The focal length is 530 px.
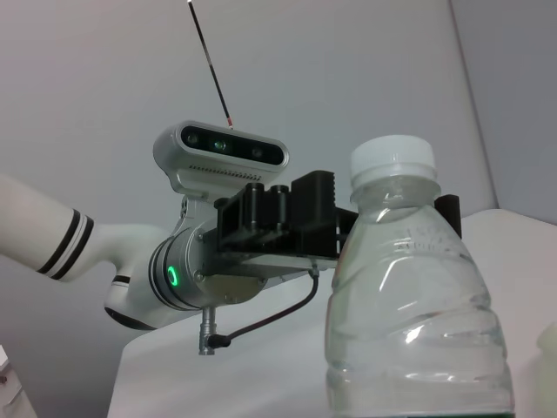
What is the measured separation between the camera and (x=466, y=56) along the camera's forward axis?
0.777 m

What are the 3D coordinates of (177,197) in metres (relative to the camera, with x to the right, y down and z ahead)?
(-0.157, -0.020, 0.772)

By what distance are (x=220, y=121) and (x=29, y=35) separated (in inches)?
10.70

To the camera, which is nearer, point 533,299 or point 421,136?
point 533,299

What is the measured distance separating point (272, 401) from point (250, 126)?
0.409 metres

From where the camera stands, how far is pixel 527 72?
66.0 cm

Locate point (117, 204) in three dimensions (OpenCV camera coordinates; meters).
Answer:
(-0.240, -0.009, 0.759)

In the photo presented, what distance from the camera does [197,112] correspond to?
75.9cm

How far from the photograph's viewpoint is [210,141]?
0.326 metres

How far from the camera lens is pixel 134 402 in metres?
0.585

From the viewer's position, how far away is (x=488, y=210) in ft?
2.738

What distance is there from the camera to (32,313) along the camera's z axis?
76.2 cm

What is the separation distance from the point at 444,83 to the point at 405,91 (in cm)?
6.1

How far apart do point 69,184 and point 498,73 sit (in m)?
0.609

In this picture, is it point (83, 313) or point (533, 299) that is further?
point (83, 313)

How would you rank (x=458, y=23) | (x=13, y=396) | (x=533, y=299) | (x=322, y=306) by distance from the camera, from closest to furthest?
(x=533, y=299) < (x=322, y=306) < (x=458, y=23) < (x=13, y=396)

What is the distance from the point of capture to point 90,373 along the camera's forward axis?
79.2 centimetres

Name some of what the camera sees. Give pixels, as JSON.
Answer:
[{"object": "bottle", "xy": [410, 305]}]
